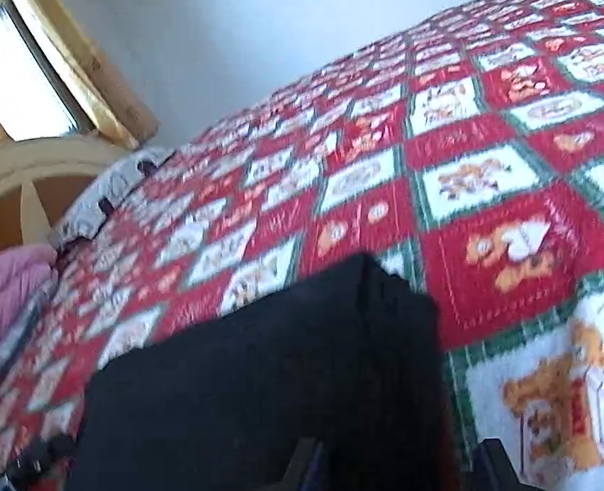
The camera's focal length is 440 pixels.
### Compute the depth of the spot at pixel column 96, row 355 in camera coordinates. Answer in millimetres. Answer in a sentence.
In camera coordinates, the spot at pixel column 96, row 355 has a depth of 442 millimetres.

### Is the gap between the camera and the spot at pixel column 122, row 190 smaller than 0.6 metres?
no

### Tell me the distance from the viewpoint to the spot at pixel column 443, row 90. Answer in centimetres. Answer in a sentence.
Seen from the camera, the spot at pixel column 443, row 90 lies at a depth of 49.8 centimetres.

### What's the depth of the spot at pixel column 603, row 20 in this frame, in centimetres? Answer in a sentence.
The camera is separated from the spot at pixel column 603, row 20 by 51.9 centimetres.

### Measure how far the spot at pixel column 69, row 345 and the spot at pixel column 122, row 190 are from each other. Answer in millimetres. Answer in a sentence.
The Euclidean distance from the spot at pixel column 69, row 345 to the spot at pixel column 122, row 190 measures 928 millimetres.

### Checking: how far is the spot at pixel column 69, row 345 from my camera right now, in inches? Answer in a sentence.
In this image, the depth of the spot at pixel column 69, row 345 is roughly 21.4 inches.

